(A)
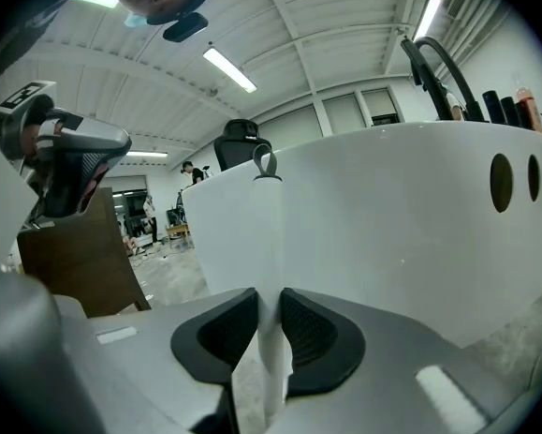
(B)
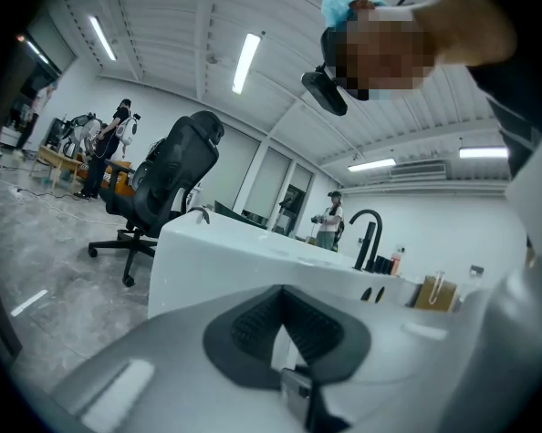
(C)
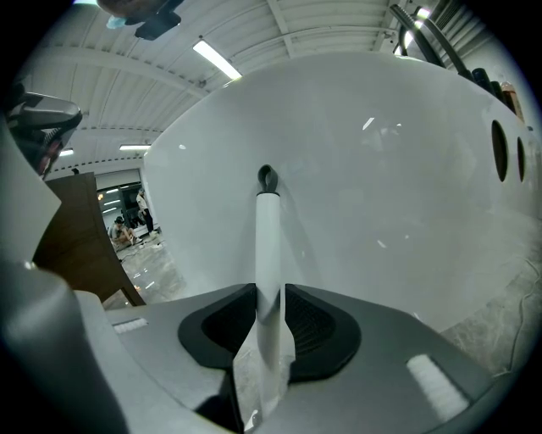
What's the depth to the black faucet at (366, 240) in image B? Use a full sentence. Looking through the camera, the black faucet at (366, 240) in image B is about 1.5 feet away.
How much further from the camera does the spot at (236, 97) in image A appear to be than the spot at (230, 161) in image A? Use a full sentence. Taking the spot at (230, 161) in image A as the reference, the spot at (236, 97) in image A is farther away by 5.1 feet.
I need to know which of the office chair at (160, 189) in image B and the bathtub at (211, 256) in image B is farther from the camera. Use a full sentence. Of the office chair at (160, 189) in image B and the bathtub at (211, 256) in image B, the more distant from the viewpoint is the office chair.
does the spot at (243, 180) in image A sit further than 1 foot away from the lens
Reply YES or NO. NO.
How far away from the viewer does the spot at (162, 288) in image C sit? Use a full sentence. From where the picture was taken, the spot at (162, 288) in image C is about 2.1 feet away.
